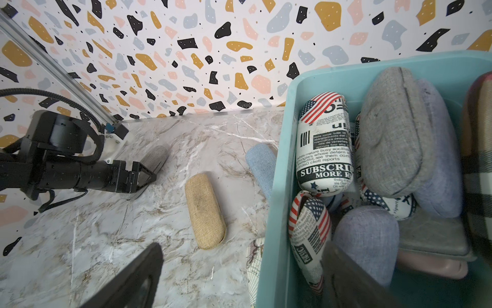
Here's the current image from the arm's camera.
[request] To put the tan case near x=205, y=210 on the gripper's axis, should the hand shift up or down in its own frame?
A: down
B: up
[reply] A
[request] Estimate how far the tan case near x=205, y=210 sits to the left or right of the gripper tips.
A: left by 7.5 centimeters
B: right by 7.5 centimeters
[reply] A
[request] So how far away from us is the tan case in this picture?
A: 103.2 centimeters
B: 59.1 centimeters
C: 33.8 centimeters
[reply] C
